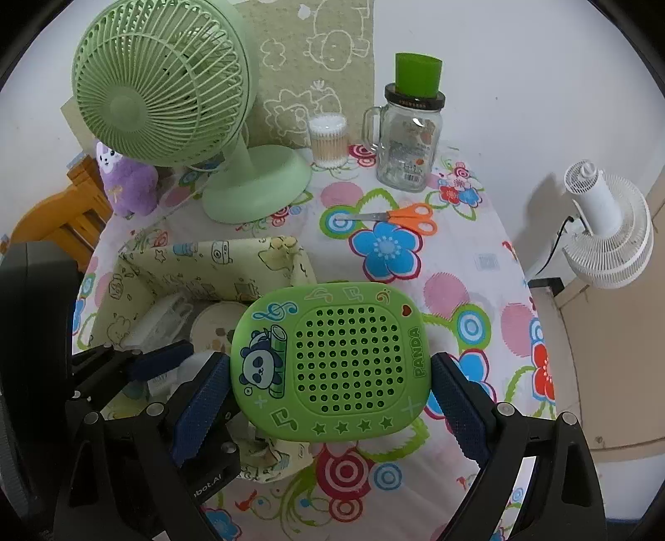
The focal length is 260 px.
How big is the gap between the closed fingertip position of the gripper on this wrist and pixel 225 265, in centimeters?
11.8

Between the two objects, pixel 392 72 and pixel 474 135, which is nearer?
pixel 392 72

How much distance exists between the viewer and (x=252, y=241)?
177 millimetres

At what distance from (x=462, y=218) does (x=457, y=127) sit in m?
0.220

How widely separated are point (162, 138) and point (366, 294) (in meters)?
0.222

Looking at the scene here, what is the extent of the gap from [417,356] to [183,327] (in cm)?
21.5

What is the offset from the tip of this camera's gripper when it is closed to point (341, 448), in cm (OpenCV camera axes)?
(0.8, 10.7, 6.3)

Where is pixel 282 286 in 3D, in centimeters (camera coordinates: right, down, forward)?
(-4.1, 0.2, 21.4)

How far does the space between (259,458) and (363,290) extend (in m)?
0.112

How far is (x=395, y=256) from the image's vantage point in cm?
28.1

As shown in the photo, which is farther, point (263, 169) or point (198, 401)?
point (263, 169)

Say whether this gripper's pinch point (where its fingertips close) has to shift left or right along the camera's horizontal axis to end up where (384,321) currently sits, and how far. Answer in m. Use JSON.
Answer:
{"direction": "right", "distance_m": 0.024}

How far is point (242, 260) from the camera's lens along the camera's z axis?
18.6 cm

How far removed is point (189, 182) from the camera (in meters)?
0.395

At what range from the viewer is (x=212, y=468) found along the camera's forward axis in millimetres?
77

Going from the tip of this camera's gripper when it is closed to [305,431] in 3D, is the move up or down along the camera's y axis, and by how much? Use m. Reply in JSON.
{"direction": "down", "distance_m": 0.026}

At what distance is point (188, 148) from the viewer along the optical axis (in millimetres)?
194

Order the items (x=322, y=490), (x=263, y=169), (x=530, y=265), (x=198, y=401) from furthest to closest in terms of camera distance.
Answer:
(x=530, y=265)
(x=263, y=169)
(x=322, y=490)
(x=198, y=401)

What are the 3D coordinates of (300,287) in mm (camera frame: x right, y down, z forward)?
(-15, 1, 123)

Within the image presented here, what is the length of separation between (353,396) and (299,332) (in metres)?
0.037

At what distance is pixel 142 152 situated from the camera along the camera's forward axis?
181 mm

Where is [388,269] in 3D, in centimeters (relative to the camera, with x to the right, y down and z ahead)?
(6.3, -1.6, 27.3)

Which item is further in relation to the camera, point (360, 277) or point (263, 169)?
point (263, 169)

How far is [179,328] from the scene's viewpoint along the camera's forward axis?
0.209 metres

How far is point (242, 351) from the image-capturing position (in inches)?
4.31

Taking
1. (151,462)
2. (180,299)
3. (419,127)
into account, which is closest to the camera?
(151,462)

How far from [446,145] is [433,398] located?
0.431 metres
